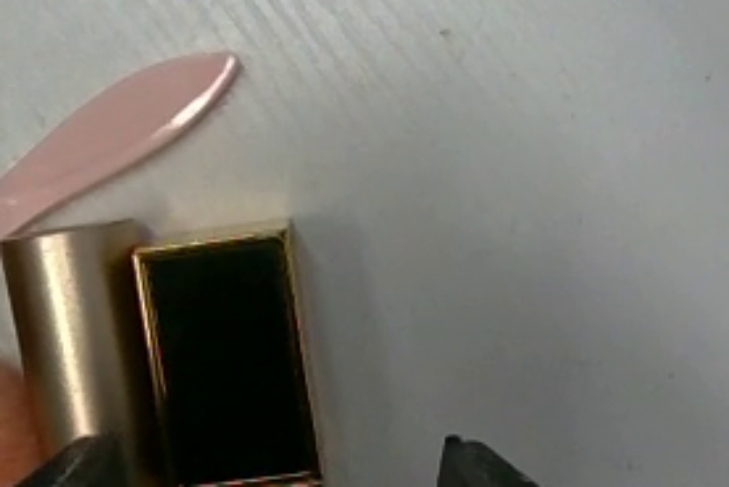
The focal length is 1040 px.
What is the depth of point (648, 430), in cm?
16.9
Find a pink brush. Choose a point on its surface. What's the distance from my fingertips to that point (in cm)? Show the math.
Where the fingertips would meet: pixel (275, 459), depth: about 14.9 cm
Pink brush: pixel (159, 101), depth: about 16.2 cm
Forward = object depth - fingertip depth = 16.2 - 14.9 = 1.3 cm
Right of the fingertips: about -1.8 cm
Down from the fingertips: about -5.4 cm
Total distance = sqrt(forward^2 + right^2 + down^2) = sqrt(1.3^2 + (-1.8)^2 + (-5.4)^2) = 5.8 cm
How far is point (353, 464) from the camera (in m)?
0.172
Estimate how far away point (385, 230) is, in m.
0.165
